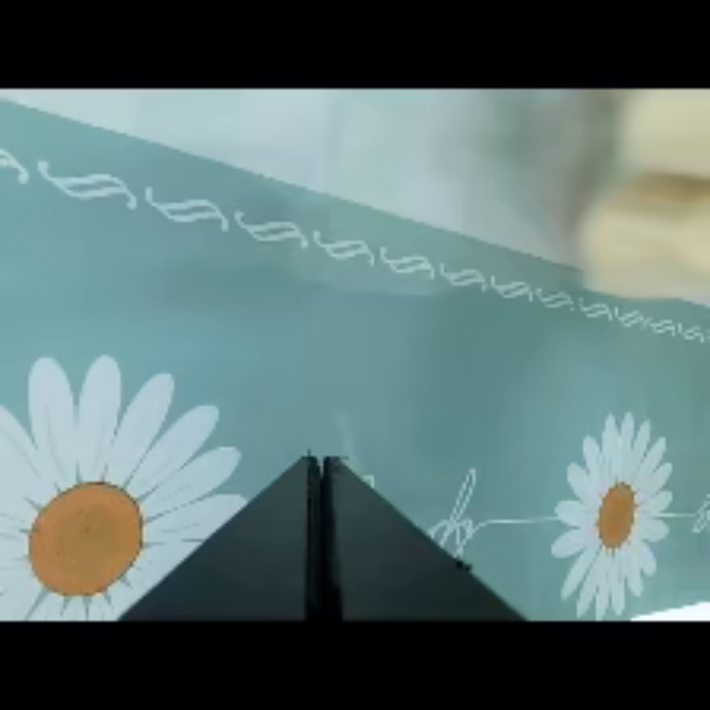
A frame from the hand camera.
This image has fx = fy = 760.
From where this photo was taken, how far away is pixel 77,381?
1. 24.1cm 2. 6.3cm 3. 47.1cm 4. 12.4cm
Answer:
1. 24.1cm
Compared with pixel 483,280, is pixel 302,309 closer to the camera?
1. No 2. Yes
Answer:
2. Yes
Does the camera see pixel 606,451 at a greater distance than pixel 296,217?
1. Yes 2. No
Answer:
1. Yes
